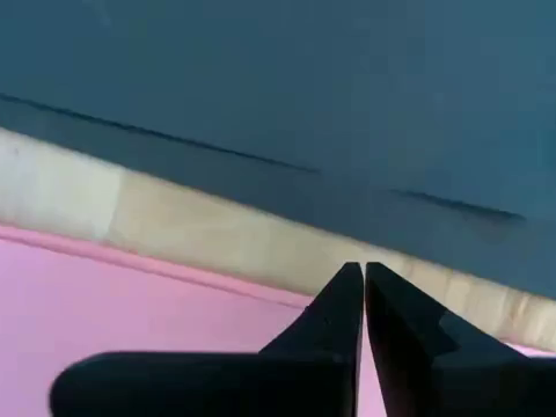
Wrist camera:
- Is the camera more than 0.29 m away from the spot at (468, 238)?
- No
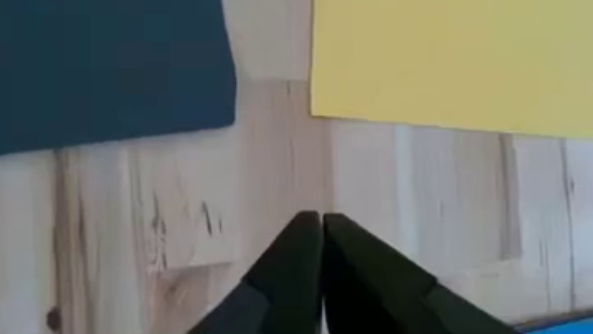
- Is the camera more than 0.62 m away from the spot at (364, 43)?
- No
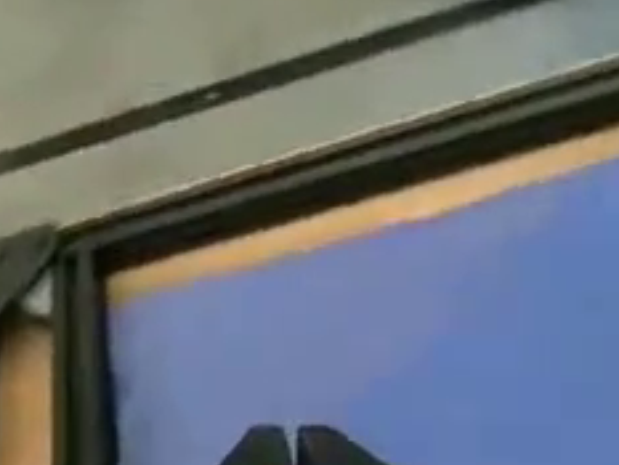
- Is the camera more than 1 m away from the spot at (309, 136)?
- Yes
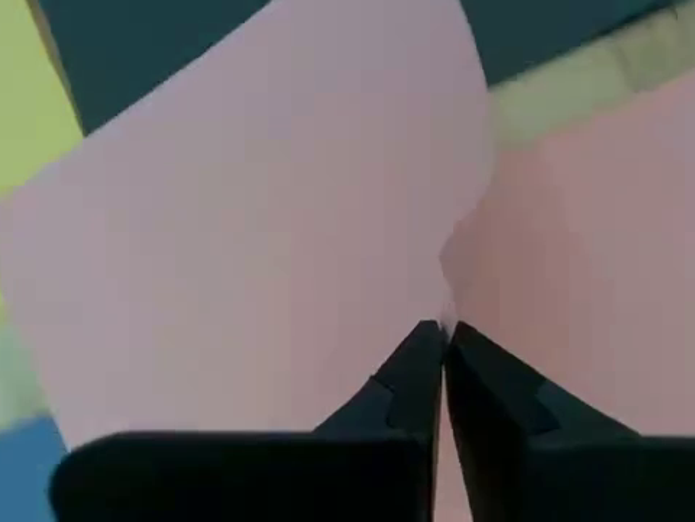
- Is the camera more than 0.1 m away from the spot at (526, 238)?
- Yes
